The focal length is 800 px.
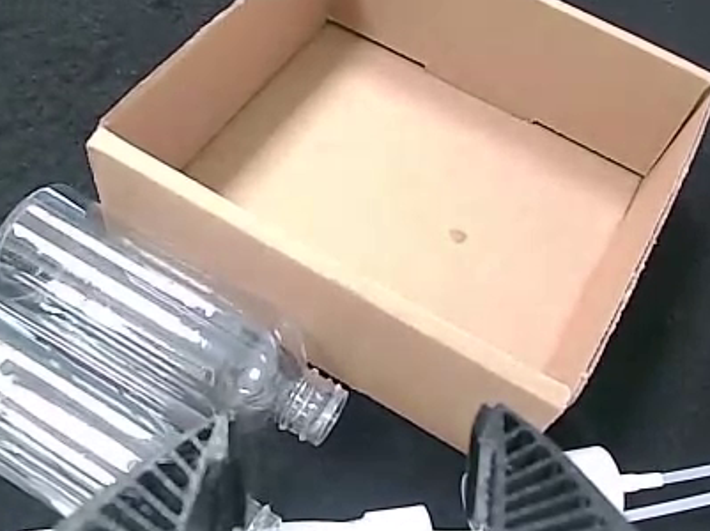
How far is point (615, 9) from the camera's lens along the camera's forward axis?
369 millimetres

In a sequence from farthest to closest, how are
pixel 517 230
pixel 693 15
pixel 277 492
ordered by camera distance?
pixel 693 15, pixel 517 230, pixel 277 492

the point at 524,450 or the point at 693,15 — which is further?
the point at 693,15

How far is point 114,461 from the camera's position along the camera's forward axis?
21.7cm

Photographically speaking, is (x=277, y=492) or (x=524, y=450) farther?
(x=277, y=492)

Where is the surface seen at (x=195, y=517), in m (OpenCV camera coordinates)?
(-0.022, 0.034, 0.107)

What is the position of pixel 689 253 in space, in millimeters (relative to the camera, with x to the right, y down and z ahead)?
(120, -4, 300)

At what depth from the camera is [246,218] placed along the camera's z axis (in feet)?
0.730

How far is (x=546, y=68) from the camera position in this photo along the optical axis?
0.305m

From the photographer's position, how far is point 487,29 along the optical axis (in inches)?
12.00

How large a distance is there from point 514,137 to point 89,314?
0.575ft

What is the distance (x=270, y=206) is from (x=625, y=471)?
5.71 inches

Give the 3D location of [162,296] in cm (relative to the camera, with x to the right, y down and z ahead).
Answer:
(-5.8, 0.9, 23.7)

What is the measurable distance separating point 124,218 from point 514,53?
0.156 m

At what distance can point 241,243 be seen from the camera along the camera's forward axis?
0.226 meters

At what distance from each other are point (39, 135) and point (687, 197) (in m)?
0.241

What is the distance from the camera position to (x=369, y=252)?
0.280 metres

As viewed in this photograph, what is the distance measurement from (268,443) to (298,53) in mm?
163

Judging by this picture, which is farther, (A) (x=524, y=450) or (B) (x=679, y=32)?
(B) (x=679, y=32)

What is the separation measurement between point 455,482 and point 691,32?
0.237 metres

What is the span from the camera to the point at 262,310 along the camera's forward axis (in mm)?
240

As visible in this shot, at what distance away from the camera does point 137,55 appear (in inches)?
12.40

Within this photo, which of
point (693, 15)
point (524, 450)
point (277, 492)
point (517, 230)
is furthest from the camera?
point (693, 15)
